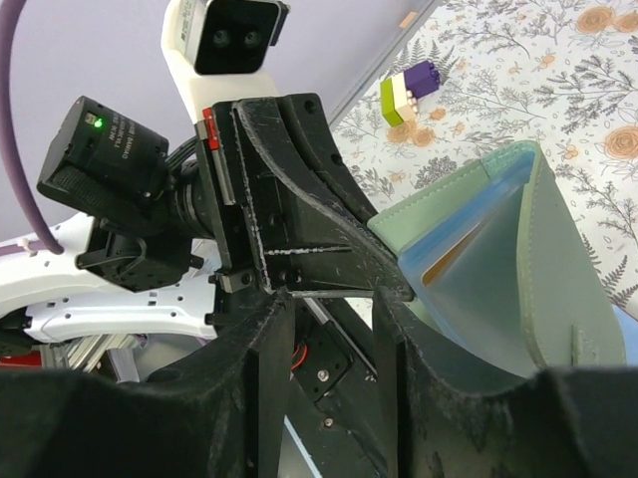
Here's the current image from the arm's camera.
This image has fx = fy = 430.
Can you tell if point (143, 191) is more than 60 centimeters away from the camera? no
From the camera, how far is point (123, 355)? Looks like 76.9 centimeters.
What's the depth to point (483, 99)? Roughly 55.6 centimeters.
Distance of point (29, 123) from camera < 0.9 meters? yes
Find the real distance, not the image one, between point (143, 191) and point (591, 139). Straight line: 45.0 centimeters.
